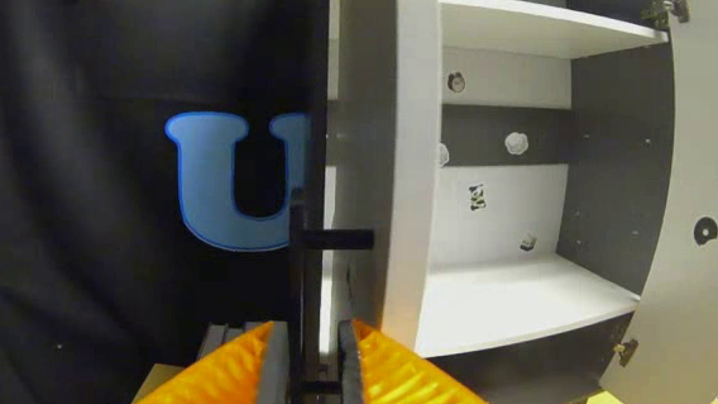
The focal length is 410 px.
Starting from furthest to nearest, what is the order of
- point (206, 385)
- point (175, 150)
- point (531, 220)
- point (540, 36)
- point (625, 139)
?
1. point (531, 220)
2. point (175, 150)
3. point (625, 139)
4. point (540, 36)
5. point (206, 385)

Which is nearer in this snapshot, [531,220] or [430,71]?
[430,71]

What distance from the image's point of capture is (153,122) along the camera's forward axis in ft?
2.190

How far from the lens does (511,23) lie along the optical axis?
439 mm

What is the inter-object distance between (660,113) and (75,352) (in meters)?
1.267

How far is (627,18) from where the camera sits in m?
0.489

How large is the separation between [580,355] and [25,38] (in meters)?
1.268

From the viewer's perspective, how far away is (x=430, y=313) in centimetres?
57.4

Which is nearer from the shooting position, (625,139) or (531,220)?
(625,139)

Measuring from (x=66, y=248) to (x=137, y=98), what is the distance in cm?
39.2

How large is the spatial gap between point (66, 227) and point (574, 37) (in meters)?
0.992

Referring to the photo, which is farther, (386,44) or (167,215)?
(167,215)

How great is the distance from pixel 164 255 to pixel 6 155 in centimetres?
41.4

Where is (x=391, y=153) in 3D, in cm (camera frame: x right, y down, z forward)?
(1.1, -1.8, 13.2)

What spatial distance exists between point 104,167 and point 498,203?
0.757m

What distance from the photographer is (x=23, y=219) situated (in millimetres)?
630

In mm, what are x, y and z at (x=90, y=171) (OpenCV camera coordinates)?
(-515, -47, 656)

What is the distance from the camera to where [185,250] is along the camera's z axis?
2.438ft

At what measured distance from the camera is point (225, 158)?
718 millimetres

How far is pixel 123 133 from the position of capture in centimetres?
65.7

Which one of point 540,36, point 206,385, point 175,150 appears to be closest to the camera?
point 206,385

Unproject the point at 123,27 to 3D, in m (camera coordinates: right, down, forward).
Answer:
(-0.445, -0.362, 0.601)

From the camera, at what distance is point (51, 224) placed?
0.654 metres
